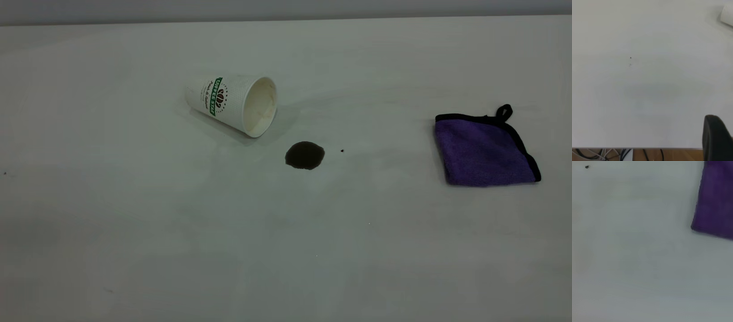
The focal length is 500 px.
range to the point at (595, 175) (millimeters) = 574
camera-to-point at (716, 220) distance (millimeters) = 531
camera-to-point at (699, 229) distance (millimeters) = 529
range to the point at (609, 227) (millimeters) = 542
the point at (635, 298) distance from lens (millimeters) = 503
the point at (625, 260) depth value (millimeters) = 523
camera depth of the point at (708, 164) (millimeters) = 553
